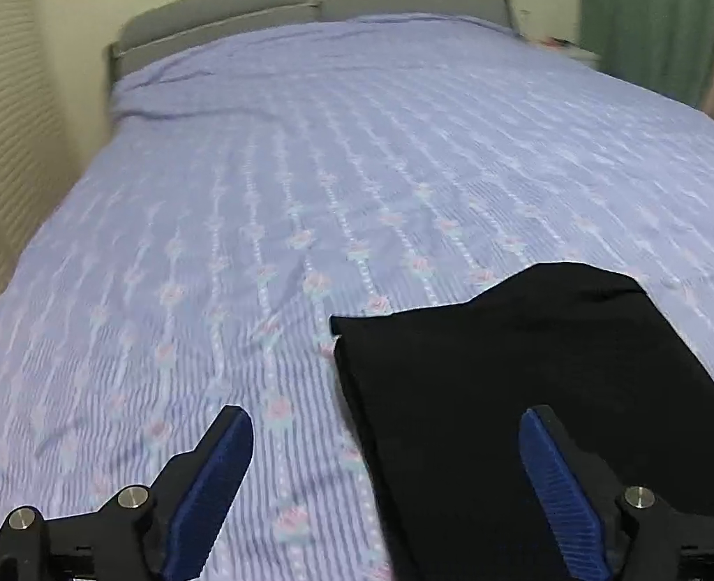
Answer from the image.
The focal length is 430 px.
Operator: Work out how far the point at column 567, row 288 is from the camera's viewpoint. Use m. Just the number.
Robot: 0.322
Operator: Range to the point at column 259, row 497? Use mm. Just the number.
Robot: 254
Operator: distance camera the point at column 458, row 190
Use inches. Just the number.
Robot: 20.1
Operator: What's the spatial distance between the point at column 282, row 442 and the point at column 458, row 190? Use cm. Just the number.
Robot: 36.7
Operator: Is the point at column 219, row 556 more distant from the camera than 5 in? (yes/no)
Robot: yes
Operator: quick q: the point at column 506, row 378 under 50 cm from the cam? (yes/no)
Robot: yes
